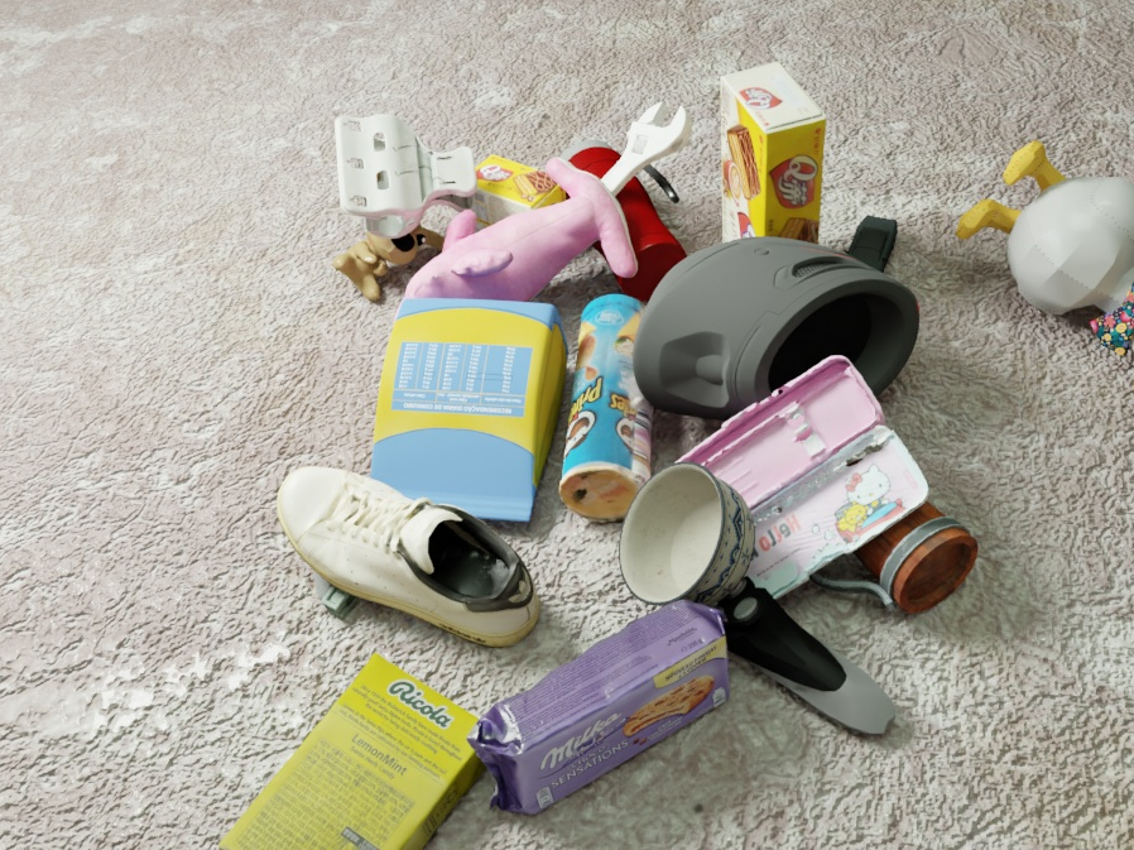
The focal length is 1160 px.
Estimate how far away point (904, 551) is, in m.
0.899
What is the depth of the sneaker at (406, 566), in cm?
93.1
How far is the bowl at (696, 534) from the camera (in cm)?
91.5
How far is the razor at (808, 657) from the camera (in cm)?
88.1
